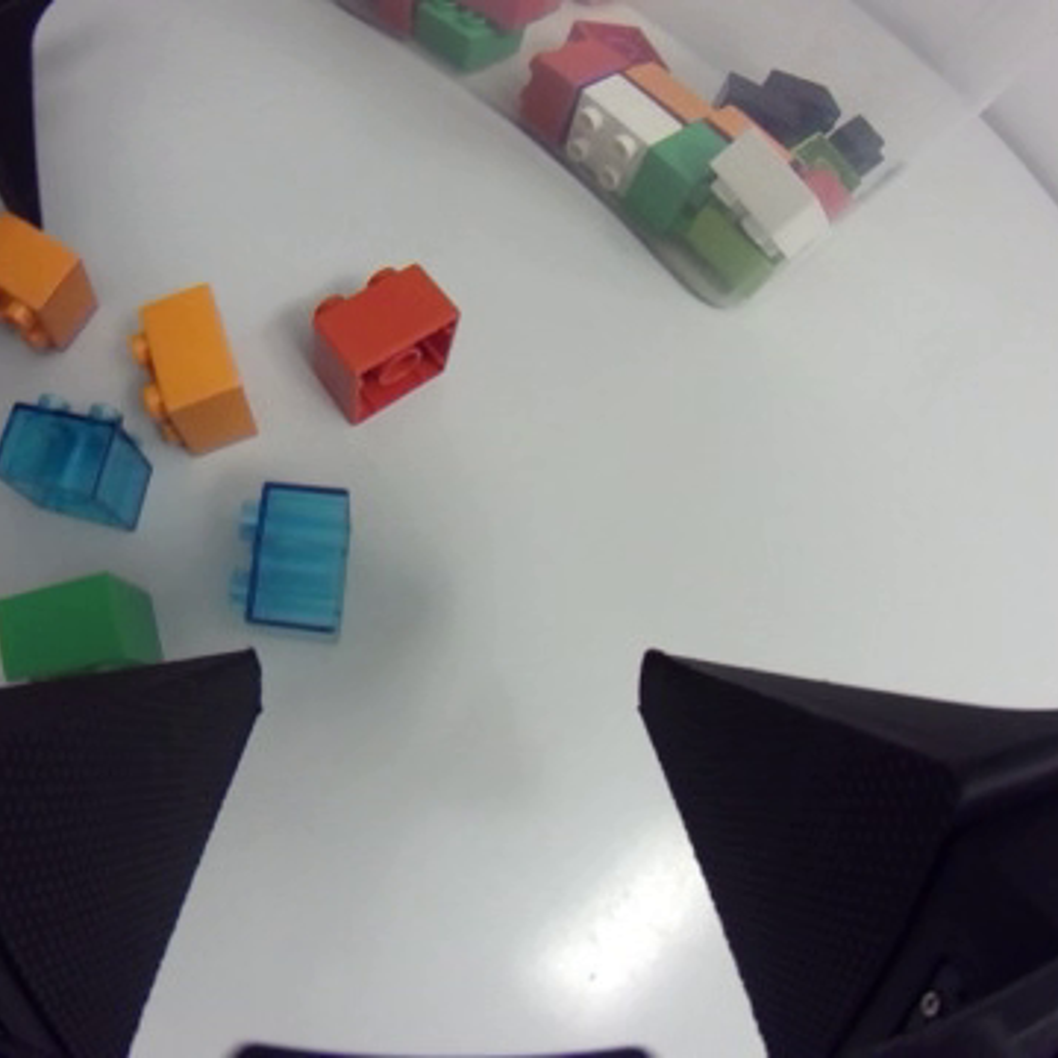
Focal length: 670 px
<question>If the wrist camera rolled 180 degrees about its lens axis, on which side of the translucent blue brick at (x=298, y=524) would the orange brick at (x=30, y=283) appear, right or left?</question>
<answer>Right</answer>
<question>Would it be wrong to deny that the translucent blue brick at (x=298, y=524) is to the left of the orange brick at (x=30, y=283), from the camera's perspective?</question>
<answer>No</answer>
